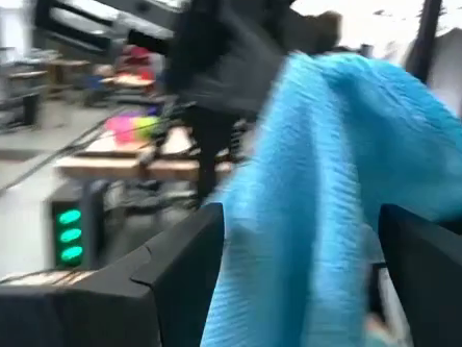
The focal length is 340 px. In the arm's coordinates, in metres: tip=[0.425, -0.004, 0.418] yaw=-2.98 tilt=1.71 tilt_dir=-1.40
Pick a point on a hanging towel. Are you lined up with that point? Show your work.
Hanging towel: at (344, 180)
Spot straight below the gripper: (305, 221)
Error right in the picture: about 0.009 m
Error up in the picture: about -0.007 m, after correcting for the viewing angle (in raw pixels, the point is above the landing spot)
Picture right, in the arm's axes = (cos(yaw), sin(yaw)) = (cos(-2.98), sin(-2.98)) = (-0.987, -0.161)
Picture up, in the arm's axes = (-sin(yaw), cos(yaw)) = (0.161, -0.987)
Move = error right * picture right + error up * picture up = 0.009 * (-0.987, -0.161) + (-0.007) * (0.161, -0.987) = (-0.010, 0.005) m
New position = tip + move = (0.425, -0.004) + (-0.010, 0.005) = (0.415, 0.001) m
Distance to move = sqrt((-0.010)^2 + 0.005^2) = 0.011 m
Lined up (within 0.02 m)? 0.011 < 0.02, so yes
